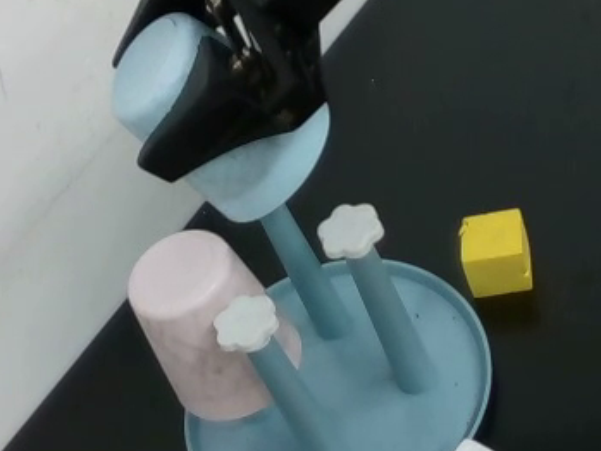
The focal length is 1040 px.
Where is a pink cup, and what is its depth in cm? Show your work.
Pixel: (190, 276)
Endpoints: (167, 237), (254, 411)
Size in pixels = sqrt((254 - 167)**2 + (411 - 237)**2) = 195 px
True size ~ 10.6 cm
Distance = focal length * true size / size in pixels = 1040 * 10.6 / 195 = 56.5 cm
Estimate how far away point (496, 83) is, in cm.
78.5
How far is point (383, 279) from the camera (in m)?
0.558
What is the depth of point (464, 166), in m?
0.739
